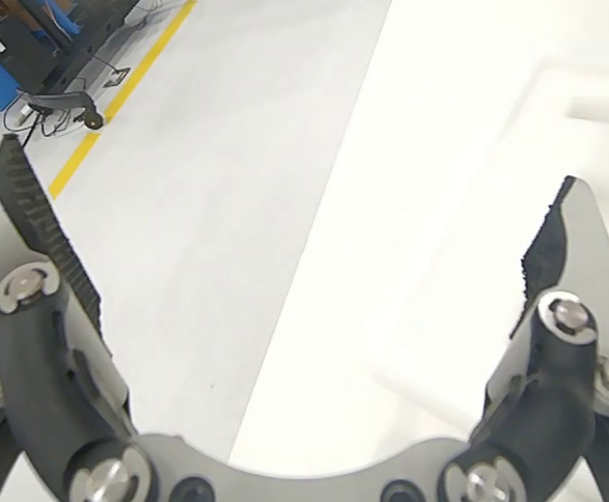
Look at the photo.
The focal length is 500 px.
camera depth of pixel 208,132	1.66 m
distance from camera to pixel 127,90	2.07 m
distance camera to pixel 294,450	0.34 m
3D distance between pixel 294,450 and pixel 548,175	0.25 m
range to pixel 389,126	0.46 m
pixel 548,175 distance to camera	0.34 m
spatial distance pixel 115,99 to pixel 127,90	0.06 m
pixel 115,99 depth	2.08 m
